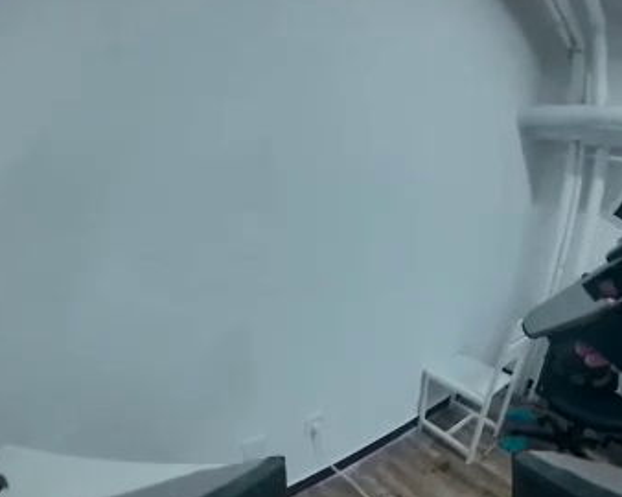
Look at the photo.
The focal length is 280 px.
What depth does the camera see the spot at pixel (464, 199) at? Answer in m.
1.304 meters.
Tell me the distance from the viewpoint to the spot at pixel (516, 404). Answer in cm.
142.8 centimeters.
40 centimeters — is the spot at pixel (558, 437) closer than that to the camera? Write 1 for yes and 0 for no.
0
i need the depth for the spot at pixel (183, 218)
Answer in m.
0.754 meters.
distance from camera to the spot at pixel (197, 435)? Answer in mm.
783 millimeters.
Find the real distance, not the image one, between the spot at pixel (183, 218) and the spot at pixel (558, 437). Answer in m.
2.030 meters.
